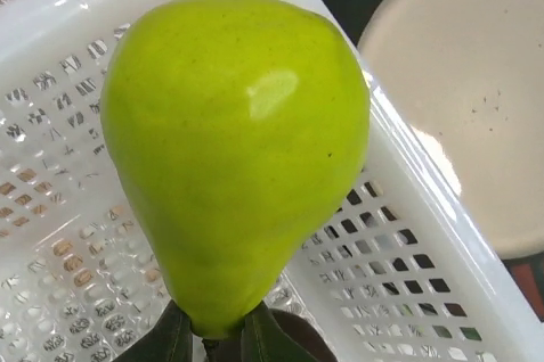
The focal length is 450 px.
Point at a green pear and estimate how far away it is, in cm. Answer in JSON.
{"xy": [235, 150], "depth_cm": 8.6}
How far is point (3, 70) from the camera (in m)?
0.136
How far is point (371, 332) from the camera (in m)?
0.229
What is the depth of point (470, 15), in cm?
23.4
